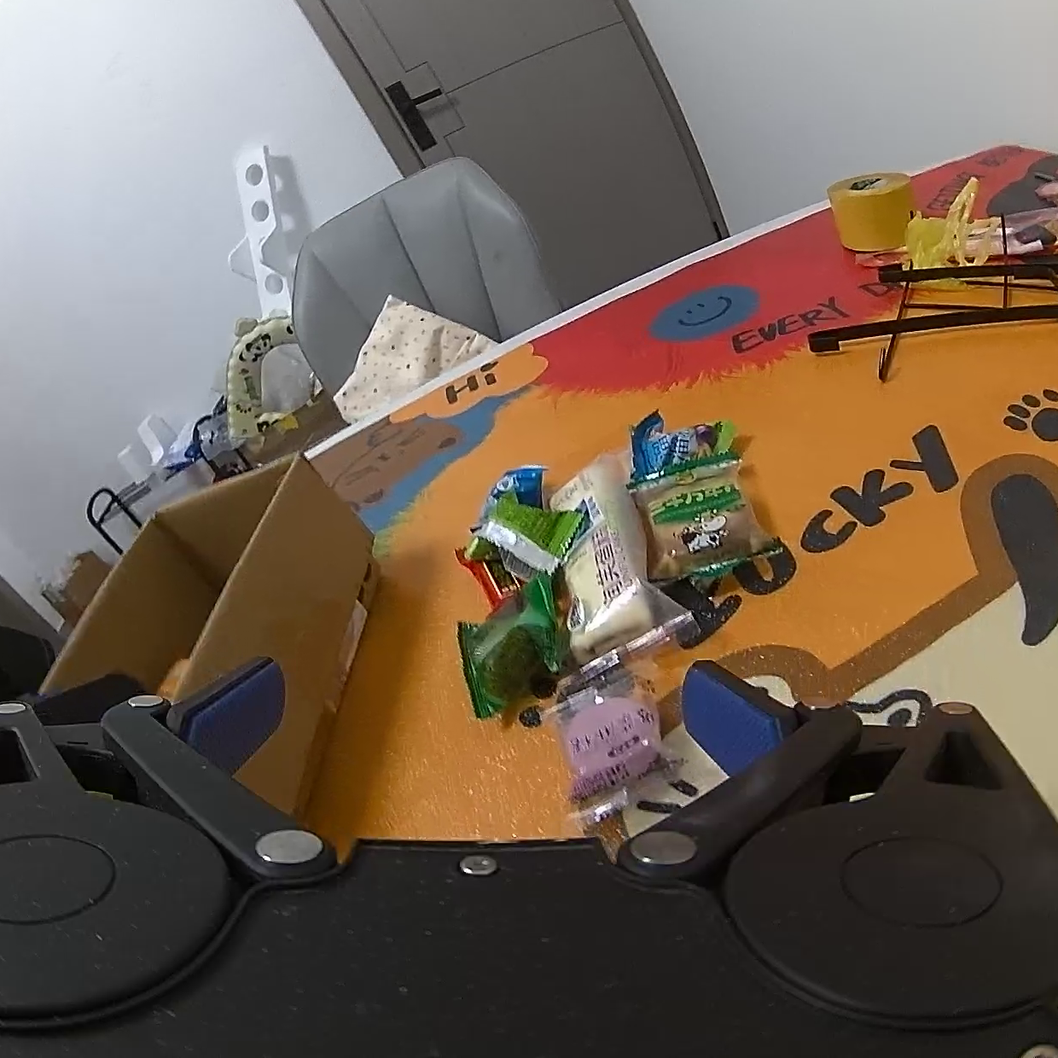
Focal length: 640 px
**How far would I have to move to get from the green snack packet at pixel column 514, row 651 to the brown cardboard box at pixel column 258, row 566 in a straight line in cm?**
13.4 cm

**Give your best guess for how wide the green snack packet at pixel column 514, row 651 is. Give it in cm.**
5.1 cm

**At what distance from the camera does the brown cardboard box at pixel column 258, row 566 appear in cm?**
30.7 cm

